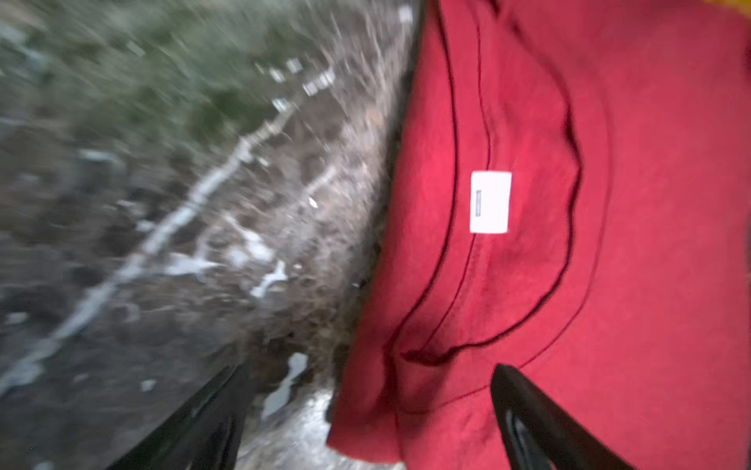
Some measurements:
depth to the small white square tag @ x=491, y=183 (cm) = 11.8
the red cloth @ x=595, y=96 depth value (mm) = 125
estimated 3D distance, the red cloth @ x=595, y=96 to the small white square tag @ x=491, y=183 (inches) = 2.6
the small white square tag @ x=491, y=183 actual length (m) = 0.026
